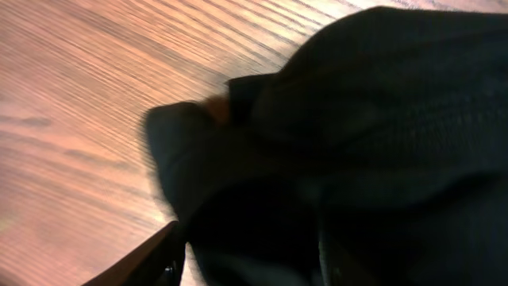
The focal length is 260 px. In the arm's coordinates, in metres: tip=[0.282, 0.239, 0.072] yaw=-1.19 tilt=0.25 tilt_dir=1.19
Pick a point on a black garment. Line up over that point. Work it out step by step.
Black garment: at (352, 168)
Spot straight below the gripper: (274, 166)
Offset right in the image ≈ 0.048 m
Offset up in the image ≈ 0.004 m
Image right, in the arm's axes = (cos(yaw), sin(yaw)) = (cos(-1.19), sin(-1.19)) = (0.372, -0.928)
Image up, in the arm's axes = (-sin(yaw), cos(yaw)) = (0.928, 0.372)
Move = offset right × image right + offset up × image up = 0.048 × (0.372, -0.928) + 0.004 × (0.928, 0.372) = (0.022, -0.043) m
Target = tip + move = (0.282, 0.239) + (0.022, -0.043) = (0.304, 0.196) m
Length of the move = √(0.022² + (-0.043)²) = 0.048 m
Lined up already (within 0.02 m)? 0.048 ≥ 0.02, so no
